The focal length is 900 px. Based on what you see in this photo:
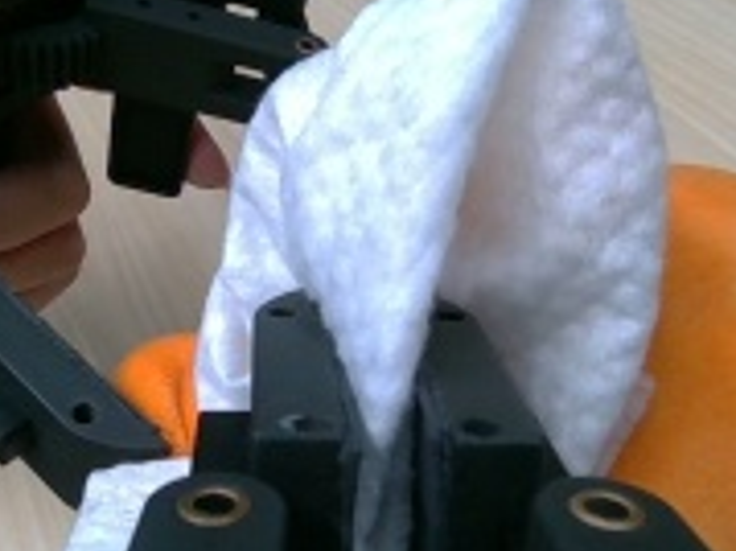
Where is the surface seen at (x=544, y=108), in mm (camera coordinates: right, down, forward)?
(17, -16, 90)

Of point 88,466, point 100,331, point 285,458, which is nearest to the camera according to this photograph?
point 285,458

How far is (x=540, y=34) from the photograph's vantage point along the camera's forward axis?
88 millimetres

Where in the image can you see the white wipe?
(466, 191)

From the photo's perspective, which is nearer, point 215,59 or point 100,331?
point 215,59

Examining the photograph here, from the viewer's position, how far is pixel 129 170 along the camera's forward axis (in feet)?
0.657

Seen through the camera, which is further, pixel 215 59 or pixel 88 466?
pixel 215 59

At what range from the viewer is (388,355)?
3.30 inches

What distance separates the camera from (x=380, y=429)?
0.084 metres

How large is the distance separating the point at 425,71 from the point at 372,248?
1.7 cm

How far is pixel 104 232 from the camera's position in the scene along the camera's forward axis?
329 millimetres

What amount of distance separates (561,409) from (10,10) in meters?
0.128

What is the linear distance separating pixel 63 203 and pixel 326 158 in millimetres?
124

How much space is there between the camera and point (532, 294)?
100 millimetres

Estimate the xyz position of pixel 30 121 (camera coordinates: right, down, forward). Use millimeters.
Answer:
(-75, -34, 192)

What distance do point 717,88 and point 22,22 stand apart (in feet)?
0.751

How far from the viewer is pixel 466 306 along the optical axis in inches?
3.90

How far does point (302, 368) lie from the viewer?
0.083m
